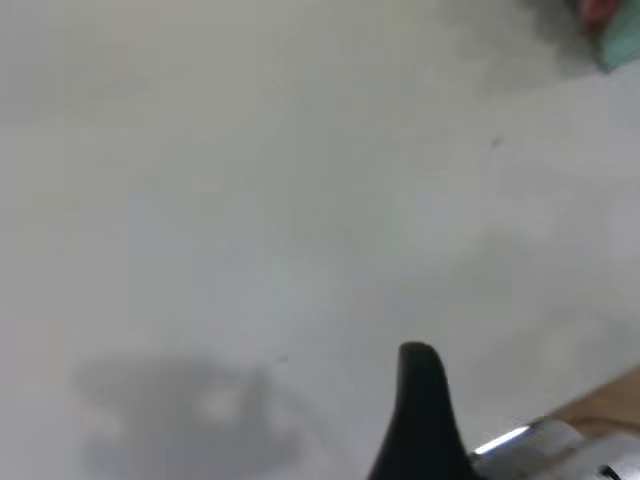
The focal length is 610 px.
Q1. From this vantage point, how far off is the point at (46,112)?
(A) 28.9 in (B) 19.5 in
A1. (B)

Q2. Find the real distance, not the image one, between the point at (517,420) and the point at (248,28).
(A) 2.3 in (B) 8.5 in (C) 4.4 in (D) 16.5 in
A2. (D)

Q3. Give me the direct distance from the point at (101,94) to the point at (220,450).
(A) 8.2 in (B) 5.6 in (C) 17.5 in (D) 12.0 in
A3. (D)

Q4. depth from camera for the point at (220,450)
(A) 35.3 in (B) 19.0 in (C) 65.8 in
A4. (B)

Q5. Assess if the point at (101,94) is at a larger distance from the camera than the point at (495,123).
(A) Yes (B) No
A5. (B)

